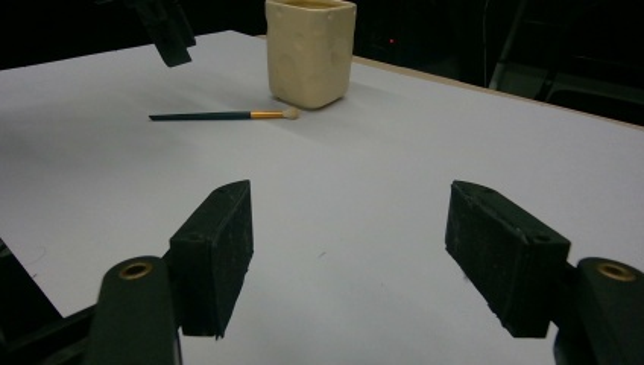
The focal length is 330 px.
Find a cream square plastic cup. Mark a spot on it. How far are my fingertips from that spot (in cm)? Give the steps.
Where the fingertips would meet: at (347, 201), depth ≈ 11.2 cm
Cream square plastic cup: at (312, 25), depth ≈ 32.7 cm
Ahead = object depth − fingertip depth = 32.7 − 11.2 = 21.5 cm
Right of the fingertips ≈ -1.8 cm
Down from the fingertips ≈ -16.2 cm
Total distance = √(ahead² + right² + down²) = √(21.5² + (-1.8)² + (-16.2)²) = 27.0 cm
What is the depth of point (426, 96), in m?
0.44
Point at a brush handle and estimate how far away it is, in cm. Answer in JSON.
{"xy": [222, 116], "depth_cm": 36.1}
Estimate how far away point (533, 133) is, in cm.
36.8
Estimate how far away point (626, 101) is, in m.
1.07
